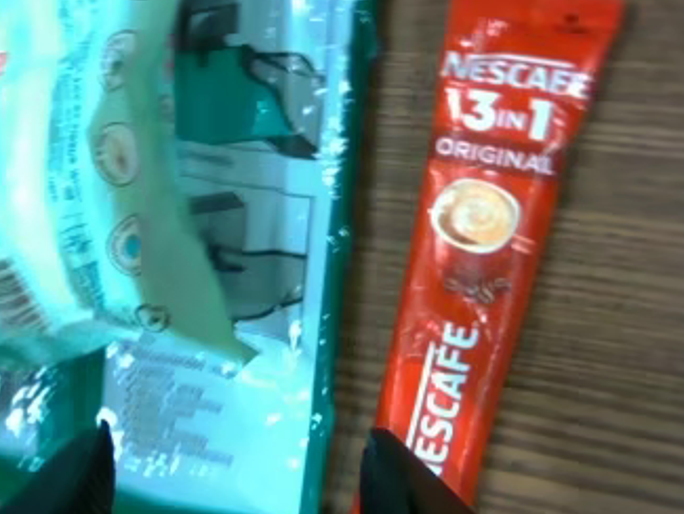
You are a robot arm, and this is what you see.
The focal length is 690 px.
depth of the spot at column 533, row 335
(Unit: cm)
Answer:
17.7
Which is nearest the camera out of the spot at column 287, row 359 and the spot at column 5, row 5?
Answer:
spot at column 5, row 5
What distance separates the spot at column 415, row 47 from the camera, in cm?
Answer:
16.1
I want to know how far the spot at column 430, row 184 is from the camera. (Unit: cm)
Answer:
16.2
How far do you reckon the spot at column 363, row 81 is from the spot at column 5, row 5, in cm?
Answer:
8.2
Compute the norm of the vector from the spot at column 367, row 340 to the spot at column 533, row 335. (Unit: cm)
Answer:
4.1
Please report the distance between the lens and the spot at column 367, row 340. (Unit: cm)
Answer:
18.5
